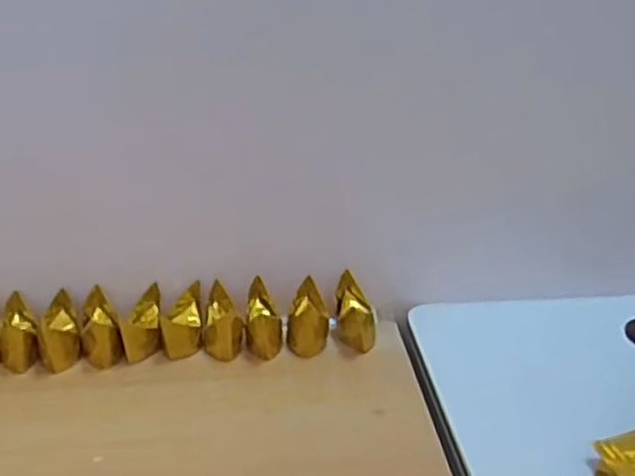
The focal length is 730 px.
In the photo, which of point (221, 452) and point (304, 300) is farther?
point (304, 300)

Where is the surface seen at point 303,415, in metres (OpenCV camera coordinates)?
(-0.010, 0.127, 0.519)

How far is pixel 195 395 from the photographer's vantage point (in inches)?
21.33

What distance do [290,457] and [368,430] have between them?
5.9 centimetres

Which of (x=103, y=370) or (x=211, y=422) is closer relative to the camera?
(x=211, y=422)

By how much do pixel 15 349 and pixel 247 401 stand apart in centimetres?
18.6

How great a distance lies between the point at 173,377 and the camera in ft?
1.84

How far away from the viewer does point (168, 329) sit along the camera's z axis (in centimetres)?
57.4

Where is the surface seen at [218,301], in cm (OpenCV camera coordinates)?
(-8.2, 5.2, 60.0)

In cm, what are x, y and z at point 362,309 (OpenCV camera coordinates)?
(3.6, 5.8, 59.7)

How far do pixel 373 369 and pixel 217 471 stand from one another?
0.15 m

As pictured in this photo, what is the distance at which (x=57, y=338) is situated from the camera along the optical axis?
1.841 ft

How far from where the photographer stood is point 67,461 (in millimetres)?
482

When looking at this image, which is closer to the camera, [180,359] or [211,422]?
[211,422]

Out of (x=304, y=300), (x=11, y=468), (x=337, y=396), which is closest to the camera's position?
(x=11, y=468)

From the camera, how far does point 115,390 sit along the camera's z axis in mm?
550

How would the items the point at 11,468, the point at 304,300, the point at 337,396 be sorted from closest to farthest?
the point at 11,468 → the point at 337,396 → the point at 304,300

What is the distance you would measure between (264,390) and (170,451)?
3.45 inches

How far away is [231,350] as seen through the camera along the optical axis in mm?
575

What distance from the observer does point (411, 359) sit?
1.890 feet

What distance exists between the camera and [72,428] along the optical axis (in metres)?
0.51

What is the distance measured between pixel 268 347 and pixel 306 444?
0.344 ft

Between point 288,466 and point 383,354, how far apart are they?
14.1 centimetres
